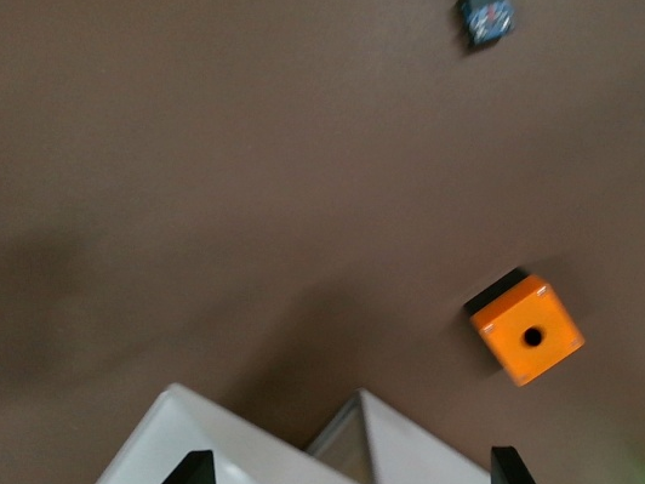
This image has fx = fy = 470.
Q1. Could you work out how far sideways the hand needs to shift to line up with the orange box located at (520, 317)? Measure in millimeters.
A1. right 139 millimeters

Q2. Distance the end effector must still advance to come level with the orange box? Measure in millimeters.
A2. 270 millimeters

